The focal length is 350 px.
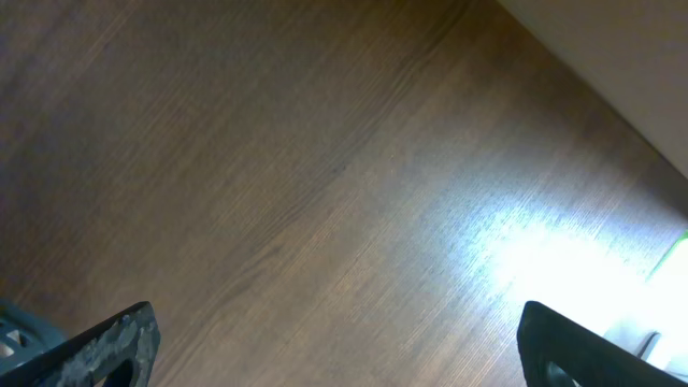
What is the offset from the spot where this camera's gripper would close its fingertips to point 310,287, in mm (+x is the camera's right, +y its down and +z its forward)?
(-34, 72, 295)

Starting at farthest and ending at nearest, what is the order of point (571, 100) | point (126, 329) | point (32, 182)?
point (571, 100) → point (32, 182) → point (126, 329)

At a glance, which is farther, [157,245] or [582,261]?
[582,261]

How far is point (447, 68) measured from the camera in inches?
15.63

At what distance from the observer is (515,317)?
0.415 m

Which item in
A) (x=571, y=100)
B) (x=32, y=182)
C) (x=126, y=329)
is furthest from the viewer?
(x=571, y=100)

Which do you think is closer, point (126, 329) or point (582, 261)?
point (126, 329)

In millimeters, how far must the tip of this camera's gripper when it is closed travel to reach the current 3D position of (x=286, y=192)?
297

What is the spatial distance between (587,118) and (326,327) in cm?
39.6

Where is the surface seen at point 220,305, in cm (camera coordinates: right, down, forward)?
(-13.1, 12.4, 38.1)

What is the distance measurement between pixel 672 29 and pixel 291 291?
434mm

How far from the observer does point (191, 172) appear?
37.3cm

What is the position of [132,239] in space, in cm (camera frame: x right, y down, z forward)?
(-22.2, 5.0, 37.0)

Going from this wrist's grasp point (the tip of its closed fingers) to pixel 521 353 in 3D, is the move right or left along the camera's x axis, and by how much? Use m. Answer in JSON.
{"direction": "right", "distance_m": 0.049}

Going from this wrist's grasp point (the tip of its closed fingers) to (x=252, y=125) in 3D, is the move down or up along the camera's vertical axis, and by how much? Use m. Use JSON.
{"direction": "up", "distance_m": 0.107}

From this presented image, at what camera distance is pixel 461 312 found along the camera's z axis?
408mm

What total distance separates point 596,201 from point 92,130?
1.897 ft

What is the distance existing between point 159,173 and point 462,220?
0.341m

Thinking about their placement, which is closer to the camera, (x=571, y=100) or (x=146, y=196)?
(x=146, y=196)

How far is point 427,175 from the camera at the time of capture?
0.399 meters

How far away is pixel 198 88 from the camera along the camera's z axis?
371 mm

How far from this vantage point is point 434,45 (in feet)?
1.295

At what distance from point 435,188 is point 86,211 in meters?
0.379

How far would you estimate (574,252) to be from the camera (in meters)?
0.420

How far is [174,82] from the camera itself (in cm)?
36.9

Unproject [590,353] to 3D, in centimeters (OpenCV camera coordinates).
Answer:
(4.9, 3.2, 6.8)

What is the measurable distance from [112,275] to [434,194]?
36.3 centimetres
